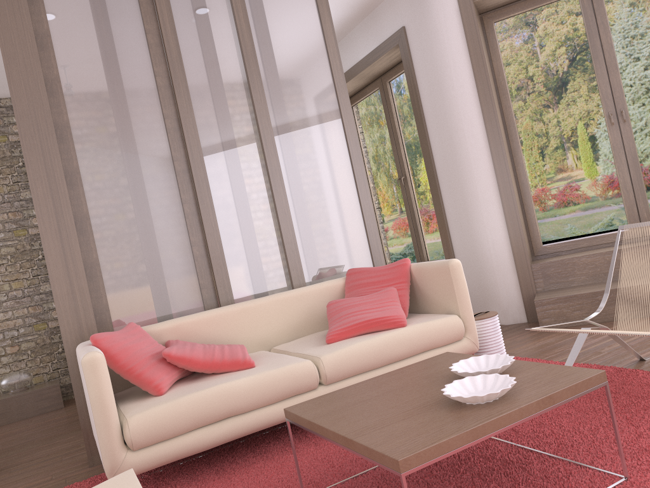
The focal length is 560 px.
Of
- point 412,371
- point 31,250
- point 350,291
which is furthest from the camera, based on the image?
point 31,250

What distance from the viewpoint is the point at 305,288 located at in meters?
3.86

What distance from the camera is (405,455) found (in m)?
1.54

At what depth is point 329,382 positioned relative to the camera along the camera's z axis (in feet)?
9.78

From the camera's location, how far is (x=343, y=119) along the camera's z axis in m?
4.39

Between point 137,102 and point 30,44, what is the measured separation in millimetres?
698

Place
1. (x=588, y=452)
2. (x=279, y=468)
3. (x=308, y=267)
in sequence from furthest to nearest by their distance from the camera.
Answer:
(x=308, y=267)
(x=279, y=468)
(x=588, y=452)

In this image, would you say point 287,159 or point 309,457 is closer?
point 309,457

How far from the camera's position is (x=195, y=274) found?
387 cm

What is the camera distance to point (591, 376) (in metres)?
1.86

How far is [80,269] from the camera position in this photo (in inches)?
136

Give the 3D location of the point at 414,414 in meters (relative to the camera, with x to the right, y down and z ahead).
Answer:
(0.29, 0.56, 1.86)

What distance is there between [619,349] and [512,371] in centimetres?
173

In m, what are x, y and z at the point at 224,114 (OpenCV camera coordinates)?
(-0.72, -0.93, 4.03)

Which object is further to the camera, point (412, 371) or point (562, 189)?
point (562, 189)

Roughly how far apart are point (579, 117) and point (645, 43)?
75 centimetres

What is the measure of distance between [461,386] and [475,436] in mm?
347

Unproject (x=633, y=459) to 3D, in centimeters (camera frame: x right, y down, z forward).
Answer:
(110, 77, 202)

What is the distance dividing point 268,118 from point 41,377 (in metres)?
3.81

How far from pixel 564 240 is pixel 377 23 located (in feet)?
9.24

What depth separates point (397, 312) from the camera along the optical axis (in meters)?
3.33

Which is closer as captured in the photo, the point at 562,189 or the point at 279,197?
the point at 279,197

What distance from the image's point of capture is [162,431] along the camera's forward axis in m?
2.58
